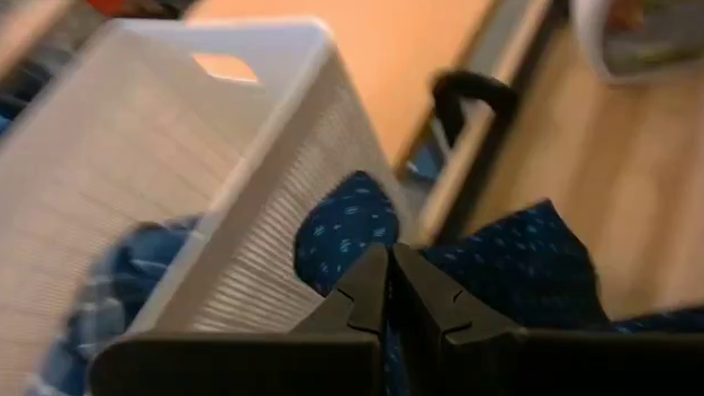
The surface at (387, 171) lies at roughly 267 millimeters from the camera.
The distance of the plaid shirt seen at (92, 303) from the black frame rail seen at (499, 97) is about 371 millimeters.
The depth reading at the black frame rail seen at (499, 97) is 340 millimeters.
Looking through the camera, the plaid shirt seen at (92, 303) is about 253 millimeters away.
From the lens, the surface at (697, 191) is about 260 millimeters away.
